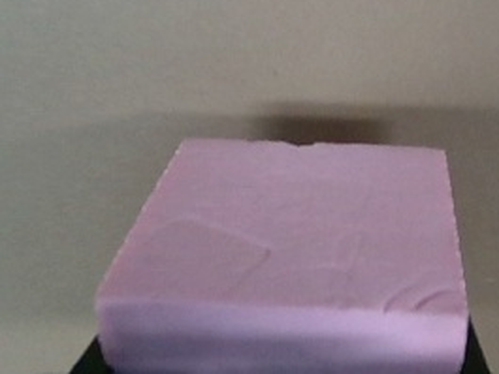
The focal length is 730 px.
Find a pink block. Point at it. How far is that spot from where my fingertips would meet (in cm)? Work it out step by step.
Where the fingertips would meet: at (291, 360), depth: about 16.4 cm
Pink block: at (283, 316), depth: about 12.6 cm
Forward = object depth - fingertip depth = 12.6 - 16.4 = -3.8 cm
Right of the fingertips: about 0.1 cm
Down from the fingertips: about -2.2 cm
Straight-line distance = sqrt(forward^2 + right^2 + down^2) = sqrt((-3.8)^2 + 0.1^2 + (-2.2)^2) = 4.4 cm
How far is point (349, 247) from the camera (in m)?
0.14
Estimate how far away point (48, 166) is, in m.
0.21
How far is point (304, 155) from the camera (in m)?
0.17
